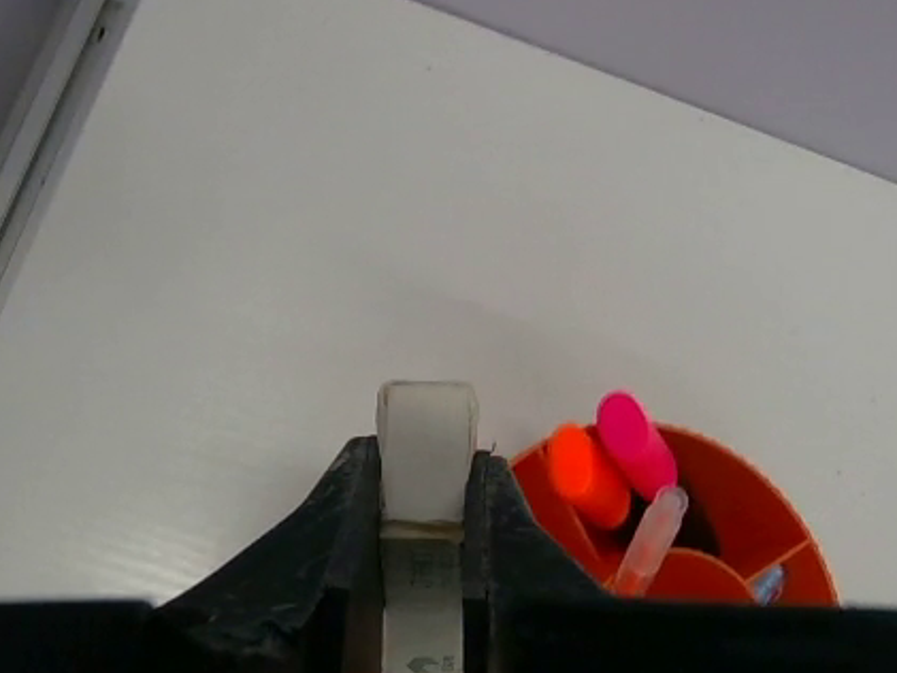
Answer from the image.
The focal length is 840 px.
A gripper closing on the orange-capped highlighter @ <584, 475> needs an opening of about 1.9 centimeters.
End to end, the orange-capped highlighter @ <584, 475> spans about 3.5 centimeters.
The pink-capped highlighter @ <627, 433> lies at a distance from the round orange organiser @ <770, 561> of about 7.8 centimeters.
